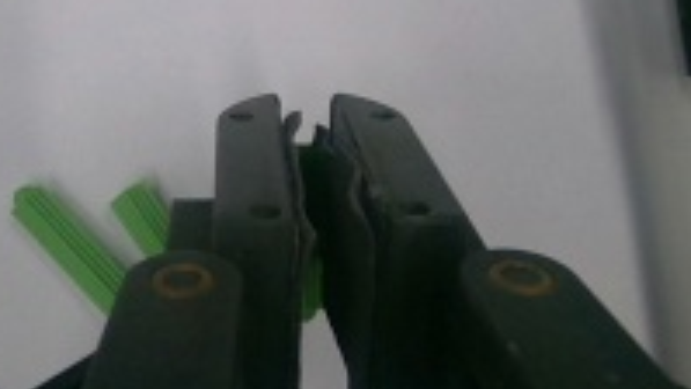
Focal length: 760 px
Prompt: For this image, determine the depth of the spot at (x=43, y=126). Measure in metres. Leave out the unit.
Response: 0.126

Prompt: Depth estimate for the spot at (x=123, y=102), please. Measure in metres. Leave out the unit.
Response: 0.127

Prompt: What's the range from the camera to the spot at (x=324, y=105)? Measure in metres. Leave out the unit.
Response: 0.131

Prompt: How much distance separates the camera from the spot at (x=498, y=168)? Measure in metres. Leave out the unit.
Response: 0.133

